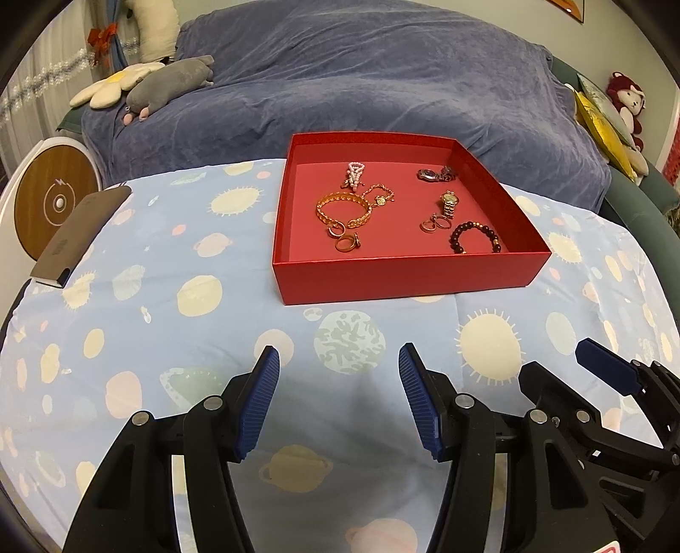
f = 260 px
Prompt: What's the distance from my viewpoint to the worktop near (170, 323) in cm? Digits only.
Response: 19.0

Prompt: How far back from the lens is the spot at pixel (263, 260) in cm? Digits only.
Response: 23.5

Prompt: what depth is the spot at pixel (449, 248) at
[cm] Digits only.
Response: 25.1

